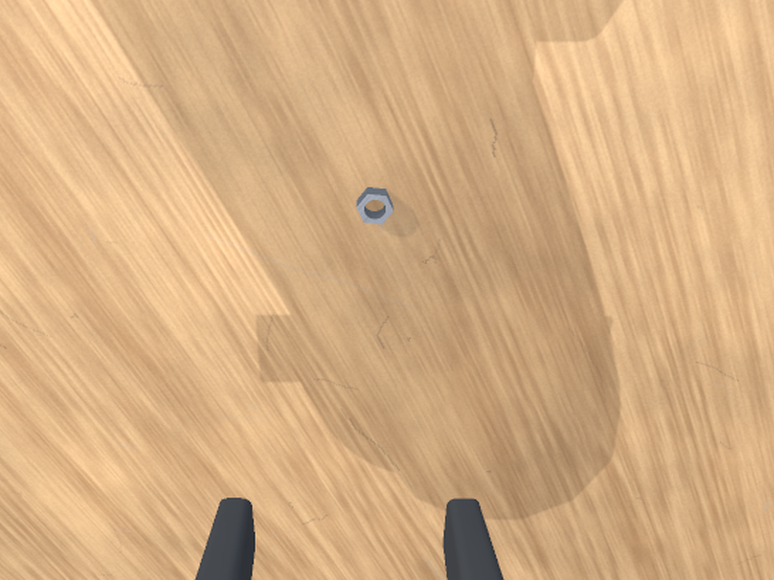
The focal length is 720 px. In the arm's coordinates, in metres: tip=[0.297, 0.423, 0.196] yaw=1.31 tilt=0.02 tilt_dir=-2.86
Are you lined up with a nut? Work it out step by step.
Nut: pixel (379, 214)
Going straight down, the gripper lands at: (352, 238)
Error right in the picture ≈ 0.008 m
Error up in the picture ≈ 0.009 m
Picture right, in the arm's axes = (cos(yaw), sin(yaw)) = (cos(1.31), sin(1.31)) = (0.258, 0.966)
Picture up, in the arm's axes = (-sin(yaw), cos(yaw)) = (-0.966, 0.258)
Move = error right × picture right + error up × picture up = 0.008 × (0.258, 0.966) + 0.009 × (-0.966, 0.258) = (-0.007, 0.010) m
New position = tip + move = (0.297, 0.423) + (-0.007, 0.010) = (0.290, 0.433) m
Length of the move = √((-0.007)² + 0.010²) = 0.012 m
Lined up (within 0.02 m)? 0.012 < 0.02, so yes
